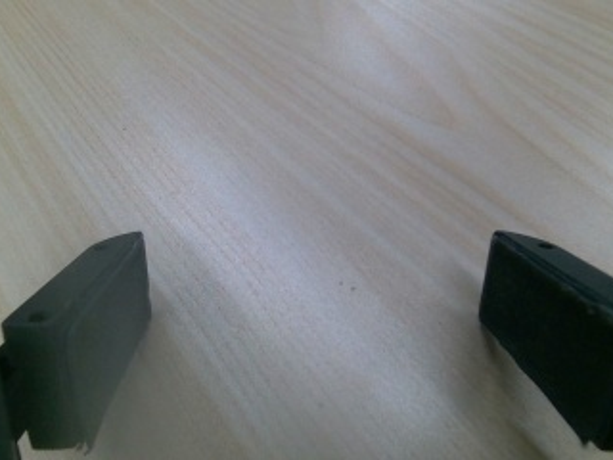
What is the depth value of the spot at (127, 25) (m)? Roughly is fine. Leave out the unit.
0.20
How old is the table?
The photo can't show how old the table is.
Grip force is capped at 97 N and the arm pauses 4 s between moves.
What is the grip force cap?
The grip force is capped at 97 N.
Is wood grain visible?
Yes, streaks of wood grain run across the surface.
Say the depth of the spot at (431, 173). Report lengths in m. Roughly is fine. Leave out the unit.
0.16
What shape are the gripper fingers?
They are blocky and roughly rectangular, with slightly rounded corners.
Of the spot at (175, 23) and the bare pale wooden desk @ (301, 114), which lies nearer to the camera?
bare pale wooden desk @ (301, 114)
